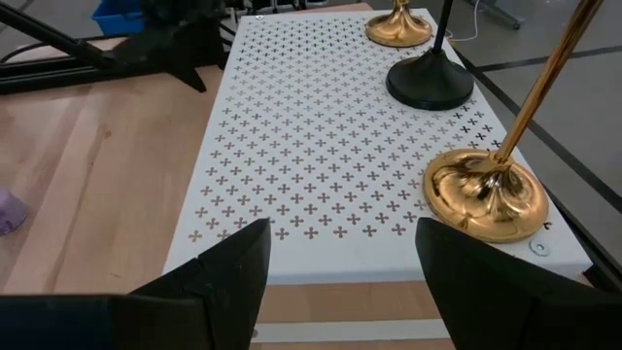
From the camera's view, which side of the purple puck seen at x=14, y=210, left or right, is farther from the gripper?
[1] right [2] left

[2]

Assuming x increases rightward, does the black holder seen at x=429, y=82 have a smaller x-coordinate than the image's centre pixel?
[1] no [2] yes

[1]

